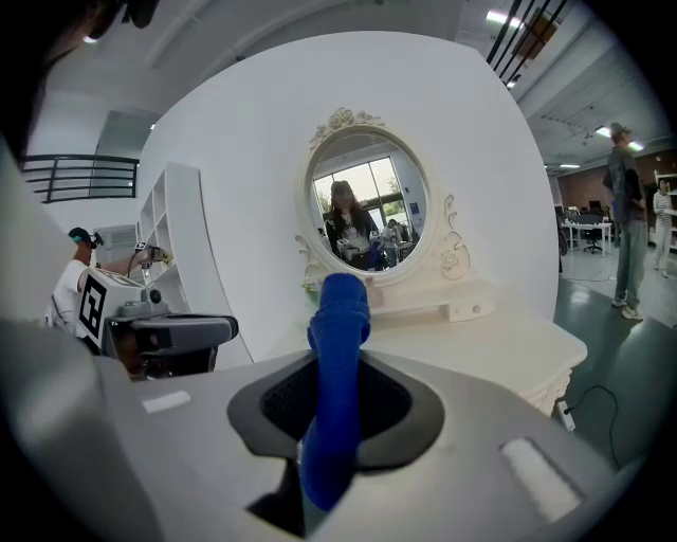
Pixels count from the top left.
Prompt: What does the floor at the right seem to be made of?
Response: It looks like smooth, painted or coated concrete.

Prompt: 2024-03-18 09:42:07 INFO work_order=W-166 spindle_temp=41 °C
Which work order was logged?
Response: W-166

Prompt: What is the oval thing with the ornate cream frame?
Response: It is a mirror.

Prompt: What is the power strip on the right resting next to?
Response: The cream dressing table

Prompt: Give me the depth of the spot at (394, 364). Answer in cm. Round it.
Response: 8

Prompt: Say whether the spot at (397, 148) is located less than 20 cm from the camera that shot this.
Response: nope

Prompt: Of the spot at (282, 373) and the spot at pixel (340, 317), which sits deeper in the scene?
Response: spot at pixel (340, 317)

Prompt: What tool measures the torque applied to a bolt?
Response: A torque wrench

